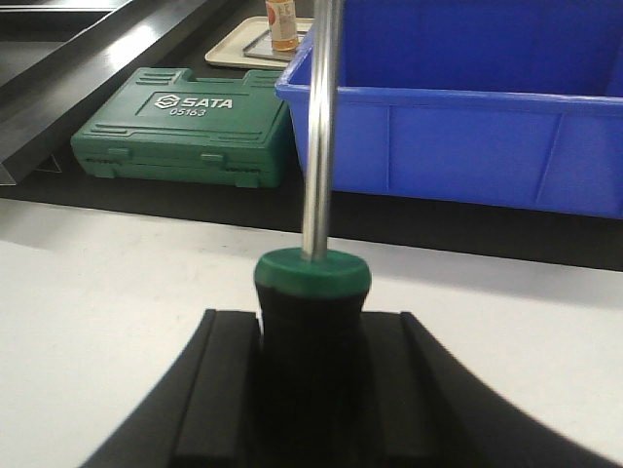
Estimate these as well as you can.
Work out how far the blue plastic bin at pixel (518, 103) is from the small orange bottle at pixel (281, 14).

The direct distance between the blue plastic bin at pixel (518, 103) and the small orange bottle at pixel (281, 14) works out to 665 millimeters.

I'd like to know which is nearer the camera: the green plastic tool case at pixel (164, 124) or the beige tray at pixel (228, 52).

Of the beige tray at pixel (228, 52) and the green plastic tool case at pixel (164, 124), the one nearer the lens is the green plastic tool case.

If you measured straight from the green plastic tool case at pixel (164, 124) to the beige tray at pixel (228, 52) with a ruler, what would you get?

The green plastic tool case at pixel (164, 124) and the beige tray at pixel (228, 52) are 425 millimeters apart.

